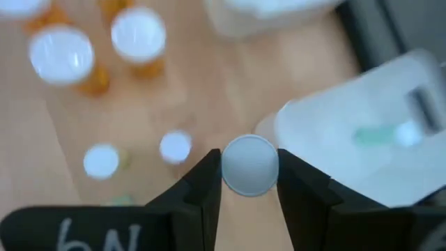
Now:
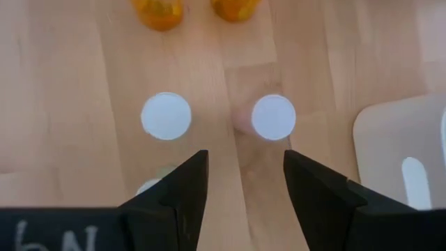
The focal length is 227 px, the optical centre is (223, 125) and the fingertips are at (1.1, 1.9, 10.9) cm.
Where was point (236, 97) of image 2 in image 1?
[162, 133]
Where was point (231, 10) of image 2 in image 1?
[145, 71]
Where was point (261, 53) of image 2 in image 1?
[175, 96]
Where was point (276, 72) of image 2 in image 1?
[188, 107]
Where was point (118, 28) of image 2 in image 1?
[61, 101]
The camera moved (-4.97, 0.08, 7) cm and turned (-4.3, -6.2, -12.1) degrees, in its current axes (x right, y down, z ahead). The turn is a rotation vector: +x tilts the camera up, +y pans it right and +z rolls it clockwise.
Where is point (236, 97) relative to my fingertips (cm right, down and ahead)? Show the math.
Match in image 1: (162, 133)
Lens distortion: small
Without the rotation = (162, 133) rotated by (4.3, 6.2, 12.1) degrees = (189, 106)
Parallax in x = 189 - 236 = -47 px
Pixels from centre = 189 - 223 = -34 px
Depth = (focal length * move right - pixels from centre * move ahead) / parallax = (227 * (-4.97) - (-34) * 7) / (-47) = (-1128.19 - (-238)) / (-47) = -890.19 / (-47) = 18.9 cm
Right of the camera = (x - centre x) * depth / focal length = (236 - 223) * 18.9 / 227 = 1.1 cm
Down from the camera = (y - centre y) * depth / focal length = (97 - 125) * 18.9 / 227 = -2.3 cm
Offset = (right, down, depth) - fingertips = (1.1, -2.3, 18.9) - (1.1, 1.9, 10.9) = (0.0, -4.2, 8.0) cm
Between the fingers? no
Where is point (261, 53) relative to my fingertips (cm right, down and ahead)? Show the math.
Match in image 1: (175, 96)
Lens distortion: small
Without the rotation = (175, 96) rotated by (4.3, 6.2, 12.1) degrees = (208, 72)
Parallax in x = 208 - 261 = -53 px
Pixels from centre = 208 - 223 = -15 px
Depth = (focal length * move right - pixels from centre * move ahead) / parallax = (227 * (-4.97) - (-15) * 7) / (-53) = (-1128.19 - (-105)) / (-53) = -1023.19 / (-53) = 19.3 cm
Right of the camera = (x - centre x) * depth / focal length = (261 - 223) * 19.3 / 227 = 3.2 cm
Down from the camera = (y - centre y) * depth / focal length = (53 - 125) * 19.3 / 227 = -6.1 cm
Offset = (right, down, depth) - fingertips = (3.2, -6.1, 19.3) - (1.1, 1.9, 10.9) = (2.1, -8.0, 8.4) cm
Between the fingers? no
